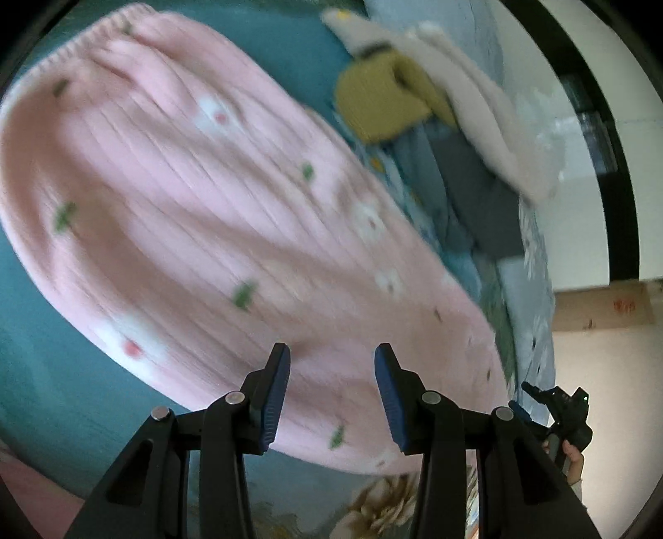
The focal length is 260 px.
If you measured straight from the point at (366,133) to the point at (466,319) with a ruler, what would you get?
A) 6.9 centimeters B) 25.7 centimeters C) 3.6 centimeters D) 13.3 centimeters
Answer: B
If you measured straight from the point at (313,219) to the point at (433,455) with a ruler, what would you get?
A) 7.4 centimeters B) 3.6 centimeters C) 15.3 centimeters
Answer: C
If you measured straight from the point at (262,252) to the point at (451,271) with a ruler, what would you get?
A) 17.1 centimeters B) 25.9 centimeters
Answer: B
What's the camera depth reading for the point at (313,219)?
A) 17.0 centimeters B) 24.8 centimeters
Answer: A
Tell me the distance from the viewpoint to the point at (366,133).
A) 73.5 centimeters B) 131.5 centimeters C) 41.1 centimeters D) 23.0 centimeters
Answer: D
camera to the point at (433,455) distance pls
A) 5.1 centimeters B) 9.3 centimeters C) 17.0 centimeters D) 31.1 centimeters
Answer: A
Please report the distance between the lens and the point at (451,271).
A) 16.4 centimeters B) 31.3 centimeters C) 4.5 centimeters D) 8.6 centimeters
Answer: B
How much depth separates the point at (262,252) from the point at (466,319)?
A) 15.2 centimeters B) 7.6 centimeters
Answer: A
